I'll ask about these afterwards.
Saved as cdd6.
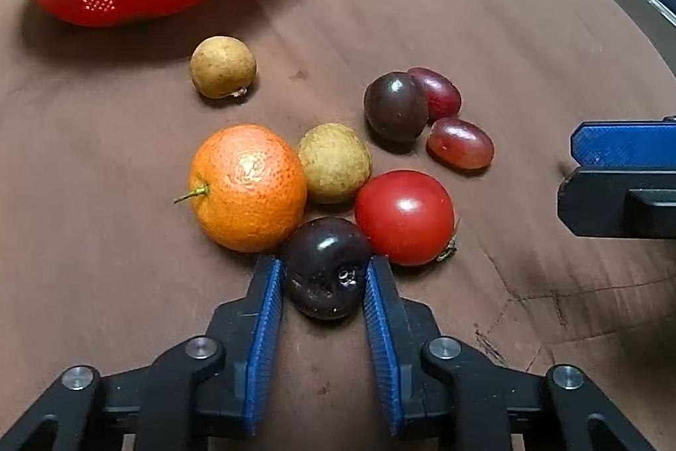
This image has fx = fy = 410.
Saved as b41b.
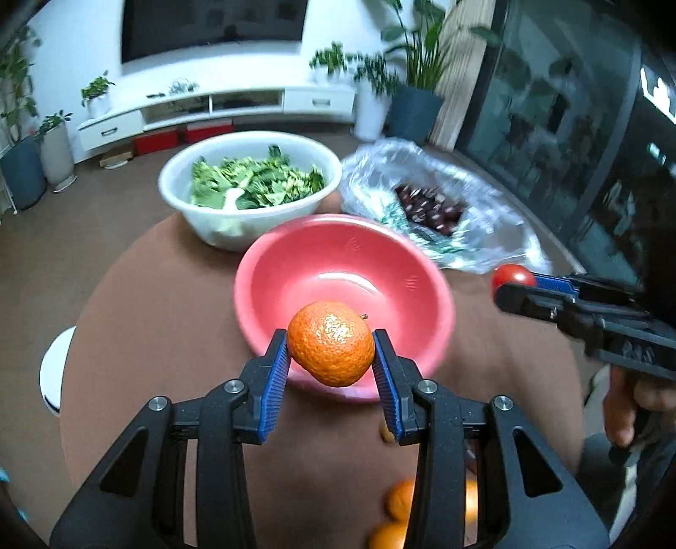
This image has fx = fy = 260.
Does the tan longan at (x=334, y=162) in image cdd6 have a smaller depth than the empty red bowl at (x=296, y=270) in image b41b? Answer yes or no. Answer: yes
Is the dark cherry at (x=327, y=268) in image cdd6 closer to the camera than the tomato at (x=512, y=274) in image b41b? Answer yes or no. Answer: yes
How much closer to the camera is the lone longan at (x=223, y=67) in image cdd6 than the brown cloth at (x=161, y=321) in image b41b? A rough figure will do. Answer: 3 in
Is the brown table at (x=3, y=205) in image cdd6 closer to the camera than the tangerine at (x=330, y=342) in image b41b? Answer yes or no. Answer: no
